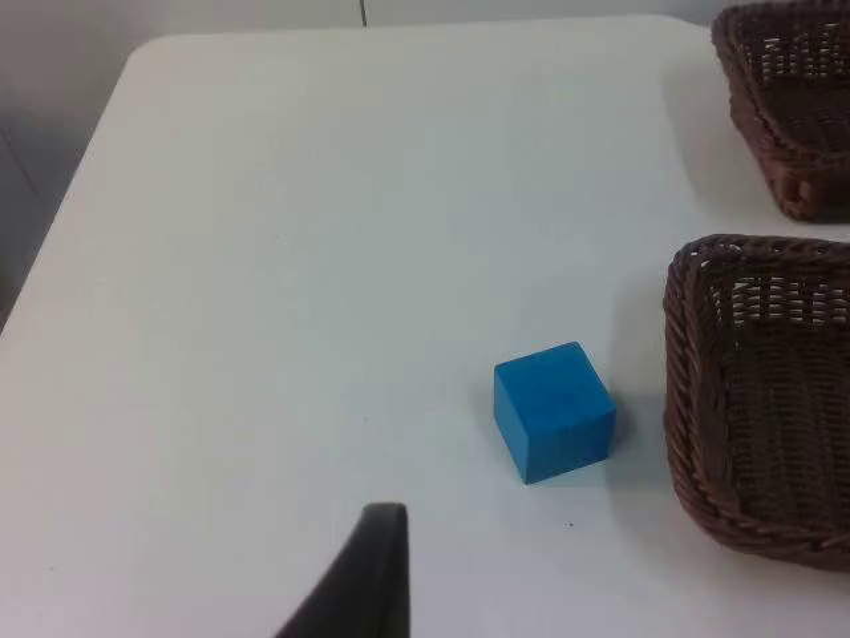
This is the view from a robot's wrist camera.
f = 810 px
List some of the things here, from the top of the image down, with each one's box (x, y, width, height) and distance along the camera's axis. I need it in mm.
- brown wicker basket: [712, 0, 138, 222]; 618 mm
- brown wicker basket: [664, 235, 186, 335]; 478 mm
- blue cube: [494, 343, 122, 141]; 410 mm

